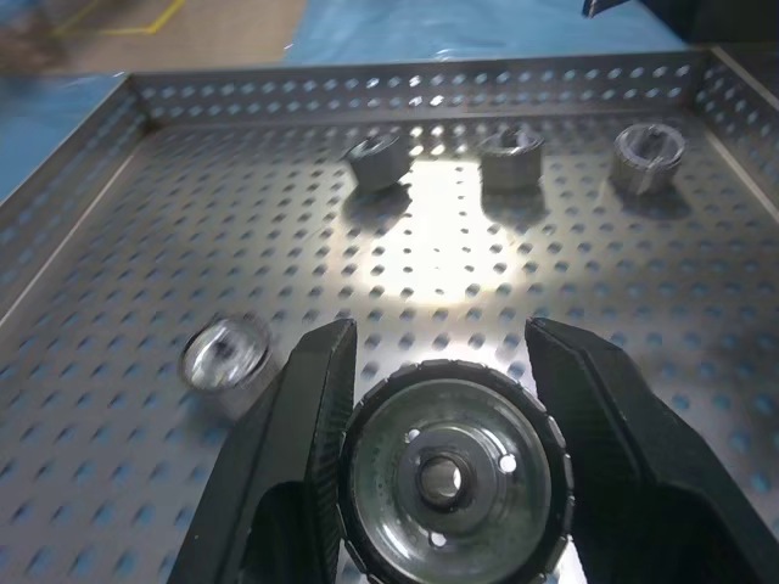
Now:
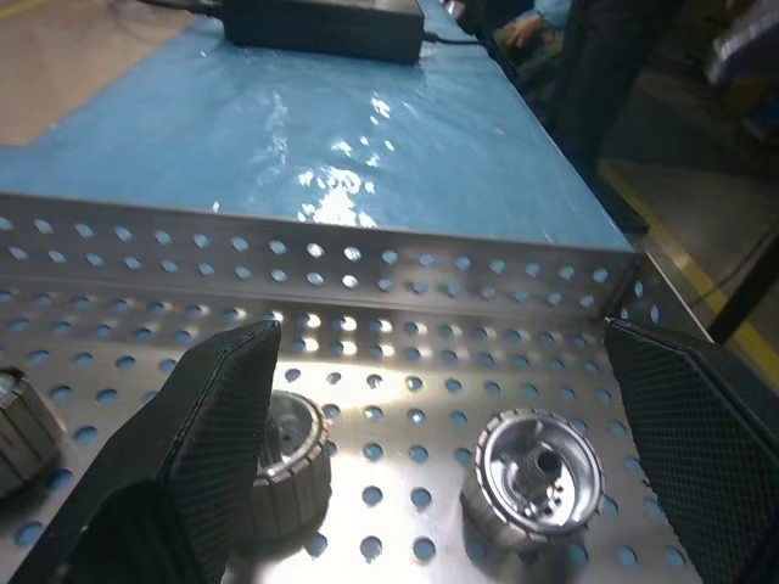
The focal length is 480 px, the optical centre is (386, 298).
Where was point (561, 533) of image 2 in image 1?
[660, 168]
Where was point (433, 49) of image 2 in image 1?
out of view
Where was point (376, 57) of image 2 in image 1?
out of view
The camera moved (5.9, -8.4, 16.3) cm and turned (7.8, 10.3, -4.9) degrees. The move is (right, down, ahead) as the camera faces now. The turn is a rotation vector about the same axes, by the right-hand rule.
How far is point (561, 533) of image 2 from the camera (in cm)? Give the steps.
Same point in image 1: (660, 168)
Lens distortion: small
Corrected for the turn = (660, 168) rotated by (-7.8, -10.3, 4.9) degrees = (557, 261)
Shift in y = 261 − 533 = -272 px
Pixels from centre = 261 − 298 = -37 px
Depth = (focal length × move down − pixels from centre × move ahead) ÷ shift = (480 × (-8.4) − (-37) × 16.3) ÷ (-272) = (-4032 − (-603.1)) ÷ (-272) = -3428.9 ÷ (-272) = 12.6 cm
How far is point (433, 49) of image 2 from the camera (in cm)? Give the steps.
Same point in image 1: out of view, so can't triangulate
Estimated depth ≈ 61.6 cm
